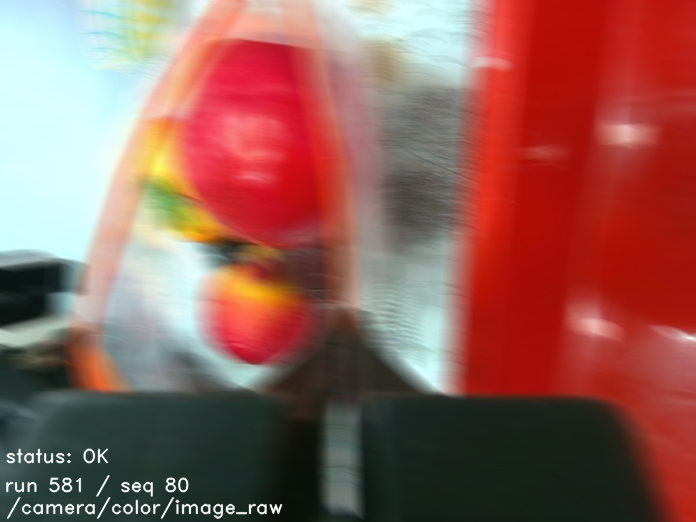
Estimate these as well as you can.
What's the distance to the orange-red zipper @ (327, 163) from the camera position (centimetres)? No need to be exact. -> 15 cm
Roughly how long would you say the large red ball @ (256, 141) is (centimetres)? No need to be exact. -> 8 cm
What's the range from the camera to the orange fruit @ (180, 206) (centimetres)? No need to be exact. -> 25 cm
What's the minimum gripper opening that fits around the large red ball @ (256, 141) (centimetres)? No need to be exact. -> 5 cm
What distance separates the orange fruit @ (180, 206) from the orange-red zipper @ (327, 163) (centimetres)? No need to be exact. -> 14 cm
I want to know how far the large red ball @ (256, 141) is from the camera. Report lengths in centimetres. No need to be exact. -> 14 cm
